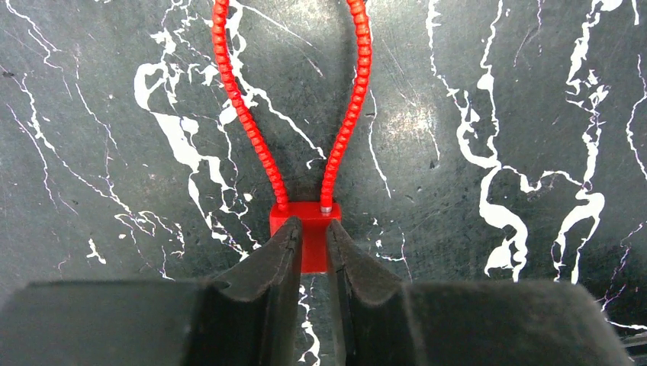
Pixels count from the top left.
Give me the depth of pixel (543, 248).
I'd estimate 180 mm.
What's the spatial distance between pixel (308, 305) and pixel (152, 220)?
The distance is about 99 mm.
Is the distance from the camera to pixel (207, 155) smaller than the distance from the camera to pixel (352, 285)? (yes/no)
No.
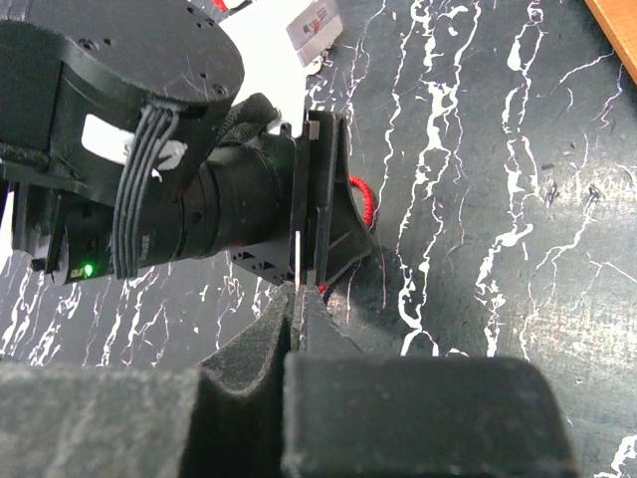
Give me the depth of pixel (501, 180).
I'd estimate 284 mm.
What's the spatial distance between pixel (521, 30) and pixel (137, 33)?
The distance is about 295 mm.
Is the distance from the camera to pixel (216, 225) smaller than the distance from the camera to pixel (137, 33)? (yes/no)
No.
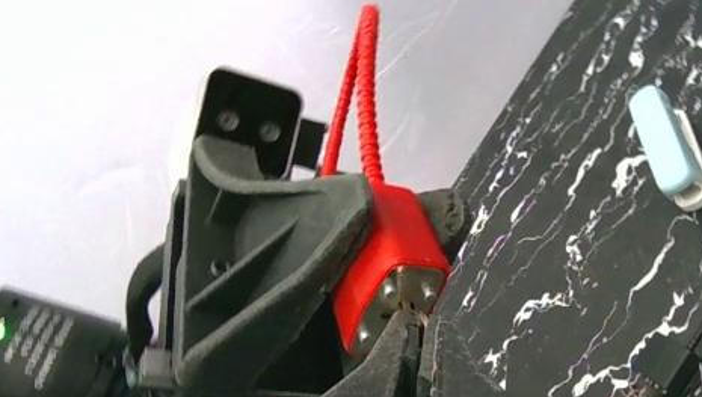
Give me the depth of pixel (193, 311).
I'd estimate 202 mm.
What's the spatial distance between pixel (6, 116) and pixel (15, 29)?
The distance is about 82 mm.
Is the distance from the camera to pixel (606, 218) smaller than the distance from the camera to pixel (517, 94)? (yes/no)
Yes.
